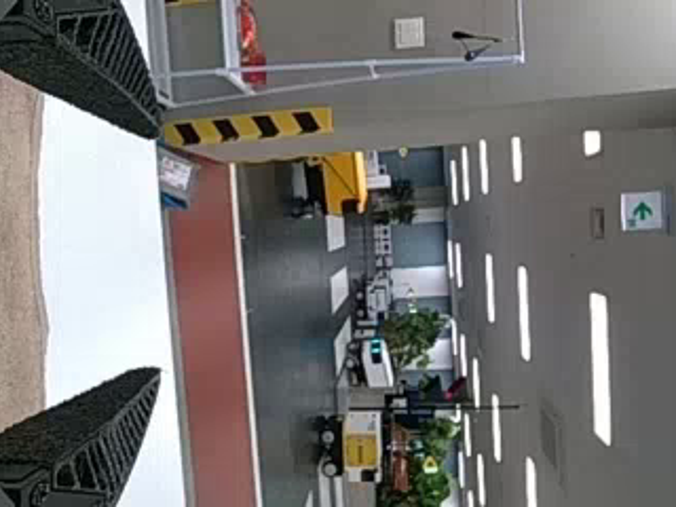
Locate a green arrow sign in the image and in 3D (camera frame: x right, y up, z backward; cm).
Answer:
(641, 212), at (182.5, 24.8, -271.2)

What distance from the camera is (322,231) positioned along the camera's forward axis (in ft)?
21.057

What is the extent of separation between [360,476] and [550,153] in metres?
4.133

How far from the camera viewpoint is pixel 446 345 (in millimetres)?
9638

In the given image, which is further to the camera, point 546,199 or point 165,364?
point 546,199

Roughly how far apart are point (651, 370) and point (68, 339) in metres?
3.620

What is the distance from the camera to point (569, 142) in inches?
168.61

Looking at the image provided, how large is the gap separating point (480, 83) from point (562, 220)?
3.166m

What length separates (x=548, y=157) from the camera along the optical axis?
4.910 m

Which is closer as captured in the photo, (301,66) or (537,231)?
(301,66)

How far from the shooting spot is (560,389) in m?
4.902

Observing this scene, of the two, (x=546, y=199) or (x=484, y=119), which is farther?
(x=546, y=199)

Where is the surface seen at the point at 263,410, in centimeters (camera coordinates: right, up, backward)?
(-58.2, -122.5, -356.3)

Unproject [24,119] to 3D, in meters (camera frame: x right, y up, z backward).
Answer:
(-0.231, 0.099, -0.335)

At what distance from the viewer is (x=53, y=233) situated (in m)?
0.366

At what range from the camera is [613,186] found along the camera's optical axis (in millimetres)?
3441

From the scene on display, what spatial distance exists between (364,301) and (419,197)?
8.049 ft

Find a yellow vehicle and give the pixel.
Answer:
(343, 182)

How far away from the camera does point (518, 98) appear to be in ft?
6.226
